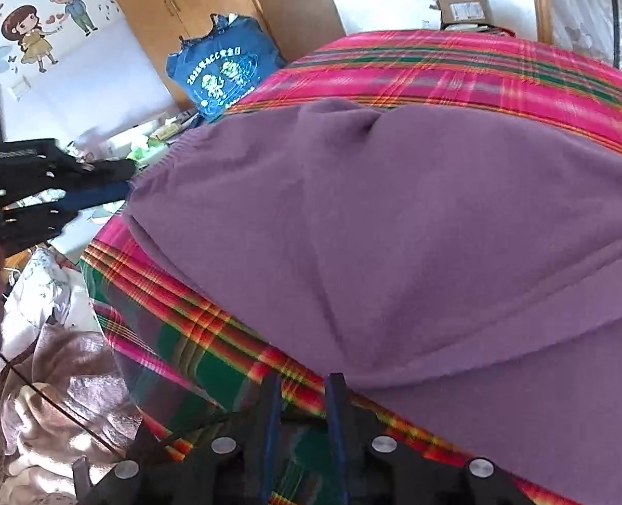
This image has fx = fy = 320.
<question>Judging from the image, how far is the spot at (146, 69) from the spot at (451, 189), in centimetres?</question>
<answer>186.9</answer>
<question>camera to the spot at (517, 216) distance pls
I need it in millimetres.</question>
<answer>146</answer>
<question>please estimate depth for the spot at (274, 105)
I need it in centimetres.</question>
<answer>40.3</answer>
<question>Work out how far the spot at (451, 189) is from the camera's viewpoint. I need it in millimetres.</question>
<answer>159</answer>
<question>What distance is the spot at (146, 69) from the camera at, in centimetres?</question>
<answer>139.6</answer>
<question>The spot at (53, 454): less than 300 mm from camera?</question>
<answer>no</answer>
